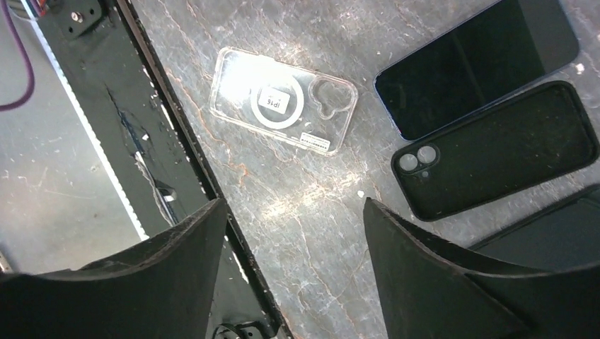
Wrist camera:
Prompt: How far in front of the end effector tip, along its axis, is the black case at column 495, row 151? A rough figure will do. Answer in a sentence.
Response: The forward distance from the fingertips along the approach axis to the black case at column 495, row 151 is 0.10 m.

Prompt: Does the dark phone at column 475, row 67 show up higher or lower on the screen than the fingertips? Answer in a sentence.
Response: In the image, the dark phone at column 475, row 67 appears higher than the fingertips.

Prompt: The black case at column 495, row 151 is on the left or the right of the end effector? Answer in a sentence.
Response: Measured against the claw, the black case at column 495, row 151 lies right.

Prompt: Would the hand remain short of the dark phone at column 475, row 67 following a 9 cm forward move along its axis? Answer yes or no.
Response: yes

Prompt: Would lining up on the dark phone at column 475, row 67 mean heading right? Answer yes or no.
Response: yes

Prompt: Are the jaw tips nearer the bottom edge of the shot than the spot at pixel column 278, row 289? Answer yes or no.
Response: No.

